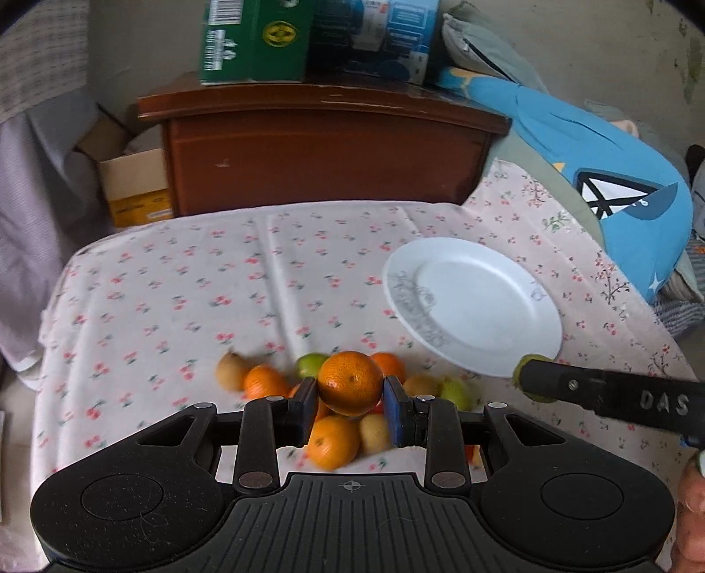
closer: the brown wooden cabinet near (326, 146) or the spot at (461, 193):
brown wooden cabinet near (326, 146)
the blue cushion near (617, 185) depth value (centimeters):
26.7
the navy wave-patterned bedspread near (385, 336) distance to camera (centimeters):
no navy wave-patterned bedspread in view
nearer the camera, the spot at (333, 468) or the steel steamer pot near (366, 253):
not in view
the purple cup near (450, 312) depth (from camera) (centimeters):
not found
the spot at (286, 210) to the spot at (465, 290) straight line (centimeters):
24.4
cardboard box (x, y):
(132, 185)
estimated depth of the empty white plate near (476, 304) (centimeters):
33.2
